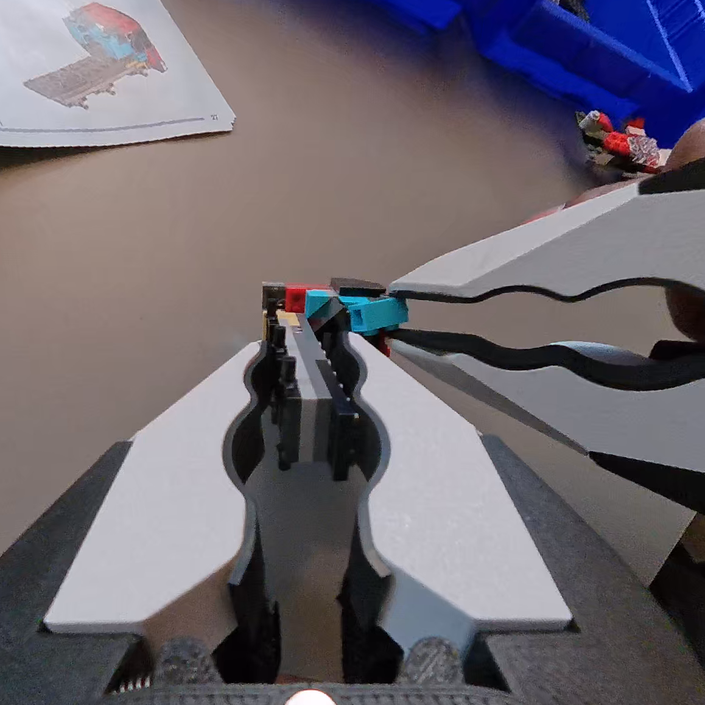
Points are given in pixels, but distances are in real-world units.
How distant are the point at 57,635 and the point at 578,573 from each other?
0.232 feet

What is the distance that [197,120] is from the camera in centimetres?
21.8

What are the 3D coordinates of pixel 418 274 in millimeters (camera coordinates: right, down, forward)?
(18, -21, 145)

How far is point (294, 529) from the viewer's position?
168mm

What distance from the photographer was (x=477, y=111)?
14.16 inches

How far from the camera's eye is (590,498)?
26.6 cm

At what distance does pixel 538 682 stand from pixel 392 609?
20 millimetres

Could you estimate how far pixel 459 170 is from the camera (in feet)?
1.049

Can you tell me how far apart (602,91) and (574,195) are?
0.341ft

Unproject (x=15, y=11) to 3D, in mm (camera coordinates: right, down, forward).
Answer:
(-129, -128, 187)

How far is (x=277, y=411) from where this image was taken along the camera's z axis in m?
0.125

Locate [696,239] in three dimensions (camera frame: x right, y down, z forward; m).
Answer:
(0.073, -0.023, 0.115)

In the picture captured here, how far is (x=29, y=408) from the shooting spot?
0.451ft

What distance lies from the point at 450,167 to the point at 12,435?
0.275 metres

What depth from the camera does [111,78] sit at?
0.201 meters

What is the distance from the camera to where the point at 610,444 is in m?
0.130
